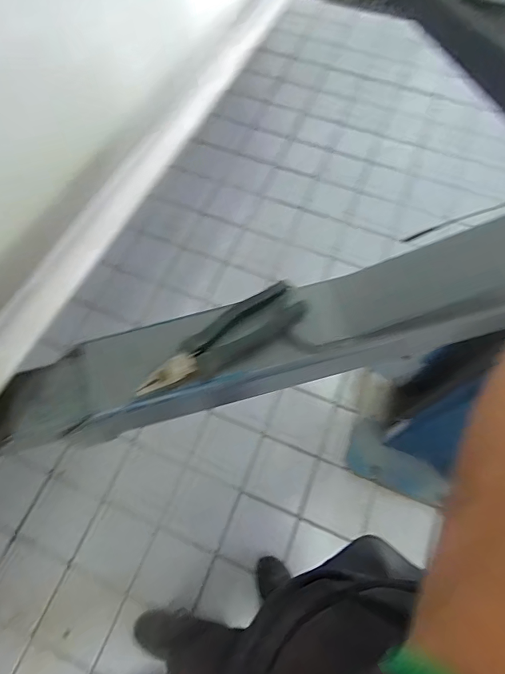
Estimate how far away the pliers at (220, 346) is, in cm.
46.0
